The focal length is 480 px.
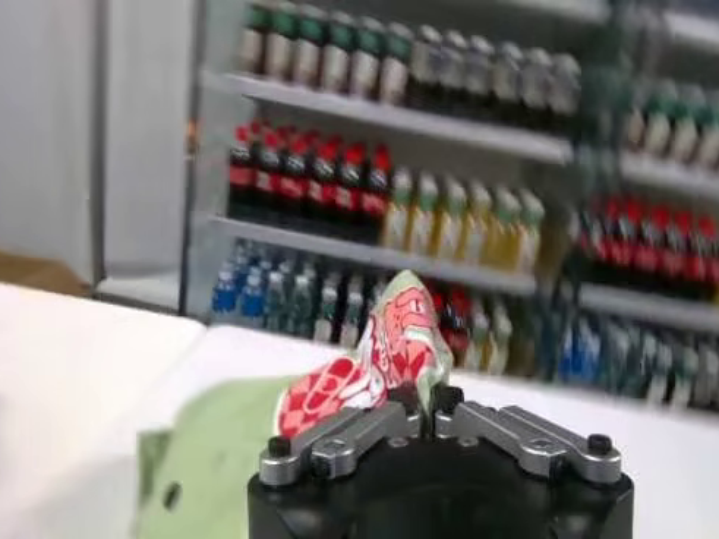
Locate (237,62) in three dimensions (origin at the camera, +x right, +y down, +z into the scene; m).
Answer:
(-0.305, -0.524, 1.253)

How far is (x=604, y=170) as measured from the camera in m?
1.12

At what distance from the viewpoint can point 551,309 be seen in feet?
4.00

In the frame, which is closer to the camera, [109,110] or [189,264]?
[189,264]

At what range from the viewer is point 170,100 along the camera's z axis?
6.102 feet

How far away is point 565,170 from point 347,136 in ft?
2.22

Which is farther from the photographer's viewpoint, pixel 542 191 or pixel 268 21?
pixel 542 191

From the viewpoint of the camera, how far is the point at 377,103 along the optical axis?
1.25m

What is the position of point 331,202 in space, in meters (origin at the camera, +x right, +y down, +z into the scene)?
(-0.071, -0.176, 1.295)

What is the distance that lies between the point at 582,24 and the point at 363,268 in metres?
0.92

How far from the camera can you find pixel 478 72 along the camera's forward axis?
120.3 centimetres

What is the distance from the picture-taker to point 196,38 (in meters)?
1.13

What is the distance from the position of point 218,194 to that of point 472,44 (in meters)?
0.77

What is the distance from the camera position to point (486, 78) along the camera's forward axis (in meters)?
1.21

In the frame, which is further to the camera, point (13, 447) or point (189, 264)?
point (189, 264)

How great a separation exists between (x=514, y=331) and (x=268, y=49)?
1007 millimetres

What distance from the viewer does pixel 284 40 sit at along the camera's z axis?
1.22 m

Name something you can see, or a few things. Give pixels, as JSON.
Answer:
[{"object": "printed fabric", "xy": [380, 352]}]
